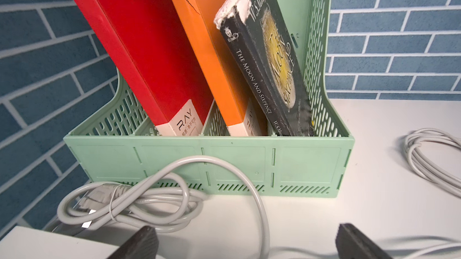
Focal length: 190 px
Say whether the arm needs to shift left or right to align with the power strip near (39, 252).
Answer:
To reach the power strip near (39, 252), the hand has to go left.
what's the forward distance to the power strip near (39, 252) from the fingertips along the tool axis
Answer:
To be level with the power strip near (39, 252), the gripper must still advance 2.7 centimetres.
